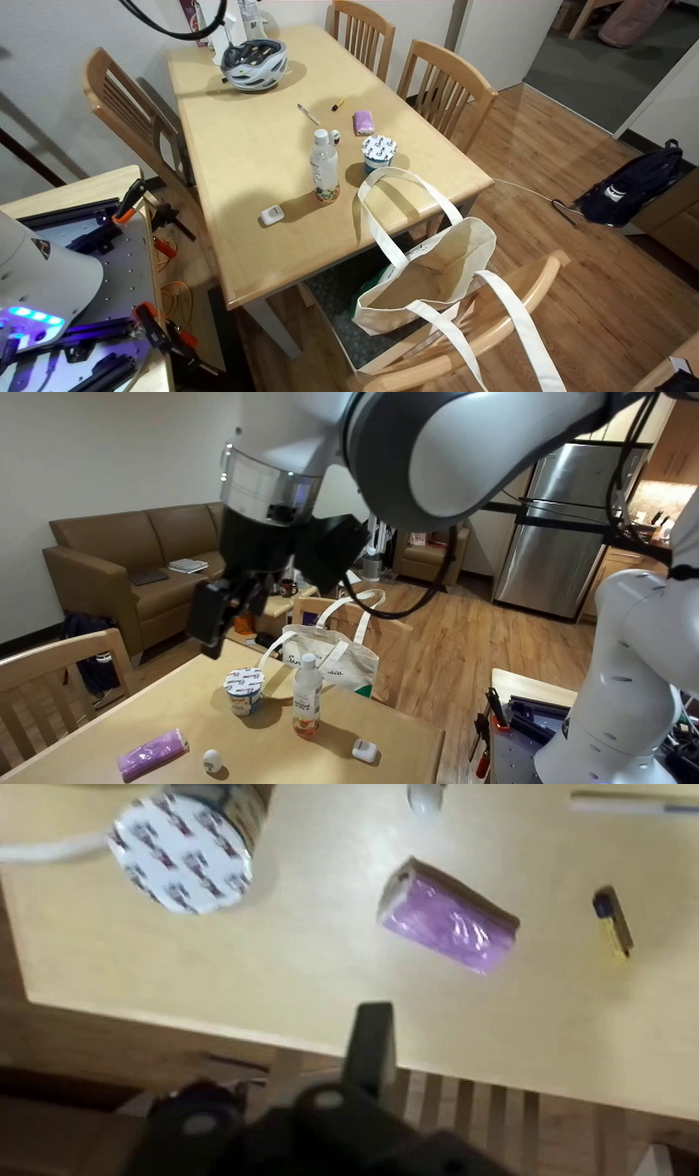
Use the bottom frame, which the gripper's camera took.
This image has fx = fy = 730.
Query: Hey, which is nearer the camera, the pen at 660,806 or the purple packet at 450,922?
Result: pen
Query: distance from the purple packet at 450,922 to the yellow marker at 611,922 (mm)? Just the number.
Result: 137
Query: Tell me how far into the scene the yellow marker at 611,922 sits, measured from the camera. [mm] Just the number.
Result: 595
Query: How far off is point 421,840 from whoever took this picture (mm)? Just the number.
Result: 591
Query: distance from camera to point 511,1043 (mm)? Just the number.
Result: 722
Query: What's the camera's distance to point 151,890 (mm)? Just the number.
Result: 565
